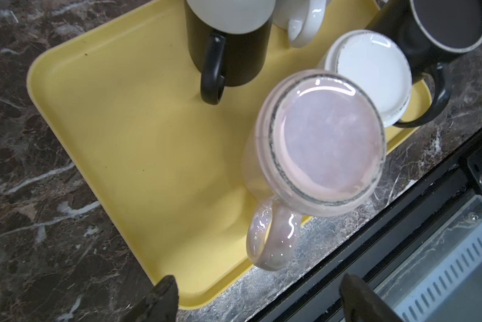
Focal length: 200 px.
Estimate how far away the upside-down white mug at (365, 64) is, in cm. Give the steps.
True size ≈ 7.8 cm
Edge pixels: (337, 39), (409, 102)
Size in pixels = √((409 - 337)² + (102 - 39)²) = 96 px
Distance from the camera = focal length · true size / size in pixels = 200 · 7.8 / 96 = 16.2 cm
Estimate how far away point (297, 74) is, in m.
0.121
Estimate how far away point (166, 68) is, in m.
0.219
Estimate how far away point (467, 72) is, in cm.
29.4
